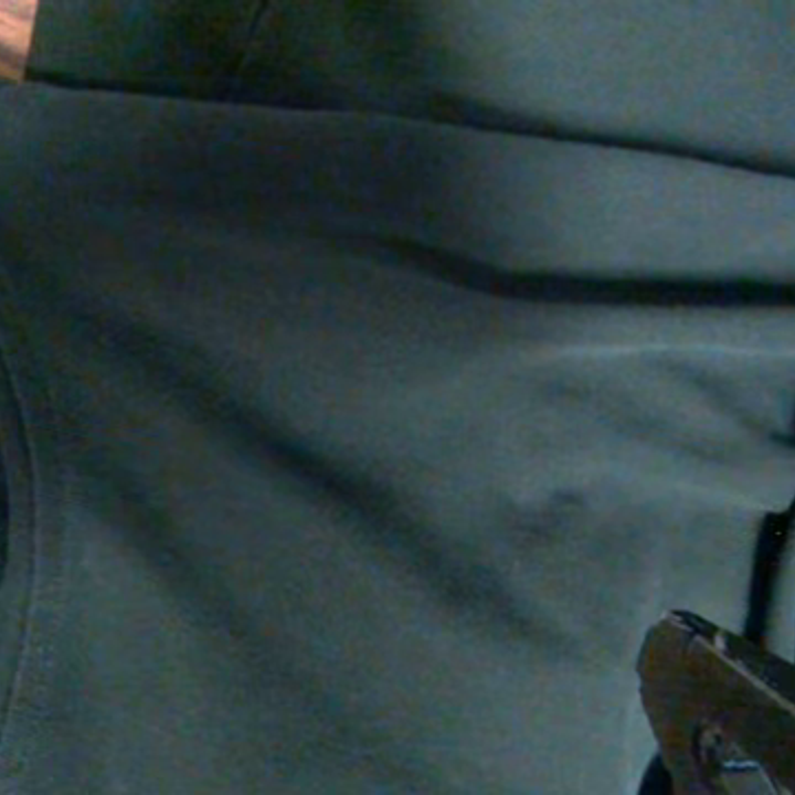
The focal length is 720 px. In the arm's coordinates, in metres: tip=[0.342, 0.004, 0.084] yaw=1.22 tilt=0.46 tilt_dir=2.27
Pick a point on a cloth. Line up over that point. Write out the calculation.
Cloth: pixel (336, 383)
Spot straight below the gripper: (214, 503)
Error right in the image ≈ 0.033 m
Error up in the image ≈ 0.031 m
Image right, in the arm's axes = (cos(yaw), sin(yaw)) = (cos(1.22), sin(1.22)) = (0.344, 0.939)
Image up, in the arm's axes = (-sin(yaw), cos(yaw)) = (-0.939, 0.344)
Move = error right × image right + error up × image up = 0.033 × (0.344, 0.939) + 0.031 × (-0.939, 0.344) = (-0.018, 0.042) m
Target = tip + move = (0.342, 0.004) + (-0.018, 0.042) = (0.324, 0.046) m
Distance to move = √((-0.018)² + 0.042²) = 0.046 m
Lined up already (within 0.02 m)? 0.046 ≥ 0.02, so no
